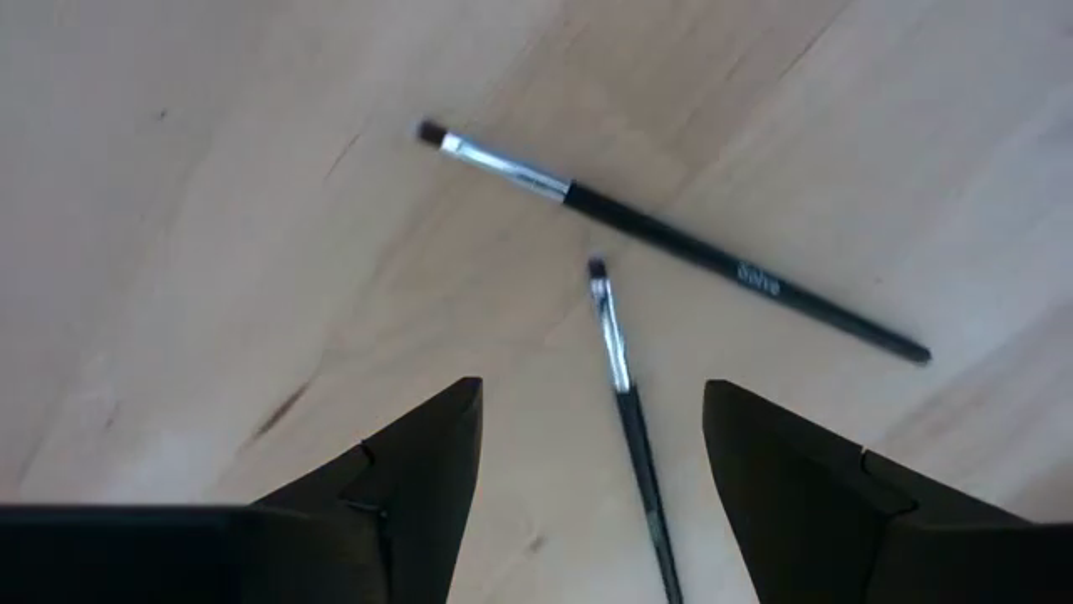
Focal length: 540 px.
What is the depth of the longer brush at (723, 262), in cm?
14.5
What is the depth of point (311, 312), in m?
0.147
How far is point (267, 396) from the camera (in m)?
0.158
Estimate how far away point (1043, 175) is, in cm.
13.2
